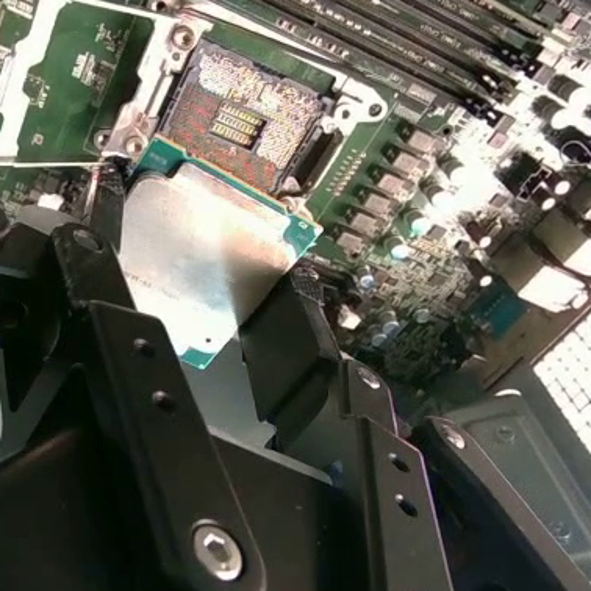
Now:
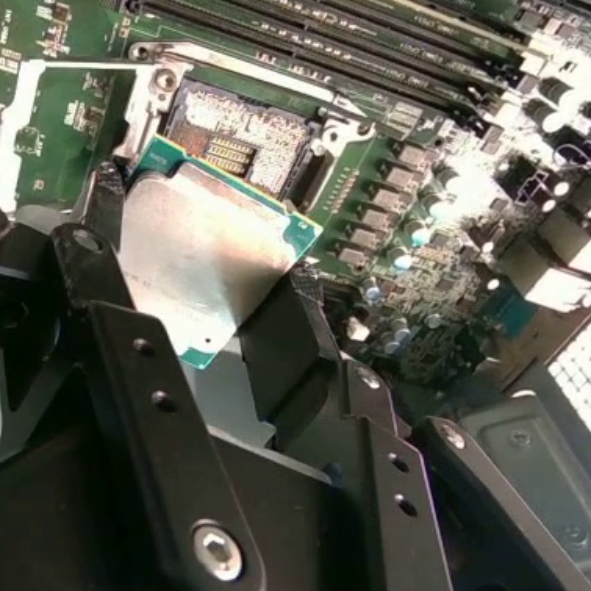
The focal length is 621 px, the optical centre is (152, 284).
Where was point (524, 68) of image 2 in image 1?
[541, 58]
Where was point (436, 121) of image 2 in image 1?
[448, 108]
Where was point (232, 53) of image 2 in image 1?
[252, 17]
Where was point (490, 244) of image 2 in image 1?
[487, 239]
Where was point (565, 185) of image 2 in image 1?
[566, 184]
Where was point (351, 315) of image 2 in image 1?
[343, 302]
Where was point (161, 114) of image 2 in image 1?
[174, 75]
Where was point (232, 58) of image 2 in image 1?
[252, 22]
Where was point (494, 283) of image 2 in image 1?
[487, 280]
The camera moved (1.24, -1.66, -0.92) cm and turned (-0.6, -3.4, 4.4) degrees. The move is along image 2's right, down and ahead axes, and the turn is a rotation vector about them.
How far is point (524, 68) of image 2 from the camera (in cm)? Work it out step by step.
Same point in image 1: (541, 58)
Lens distortion: small
Without the rotation = (541, 58) rotated by (0.6, 3.4, -4.4) degrees = (576, 9)
Parallax in y = 9 − 68 = -59 px
Pixels from centre = 9 − 284 = -275 px
Depth = (focal length × move down − pixels from centre × move ahead) / parallax = (621 × (-1.66) − (-275) × (-0.92)) / (-59) = (-1030.86 − 253) / (-59) = -1283.86 / (-59) = 21.8 cm
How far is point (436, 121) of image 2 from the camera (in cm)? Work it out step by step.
Same point in image 1: (448, 108)
Lens distortion: small
Without the rotation = (448, 108) rotated by (0.6, 3.4, -4.4) degrees = (480, 71)
Parallax in y = 71 − 121 = -50 px
Pixels from centre = 71 − 284 = -213 px
Depth = (focal length × move down − pixels from centre × move ahead) / parallax = (621 × (-1.66) − (-213) × (-0.92)) / (-50) = (-1030.86 − 195.96) / (-50) = -1226.82 / (-50) = 24.5 cm
